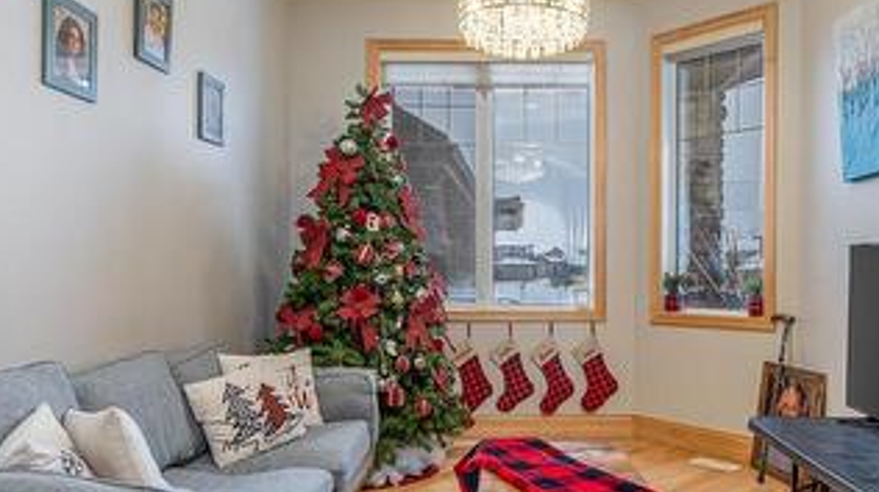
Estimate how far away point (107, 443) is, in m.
2.076
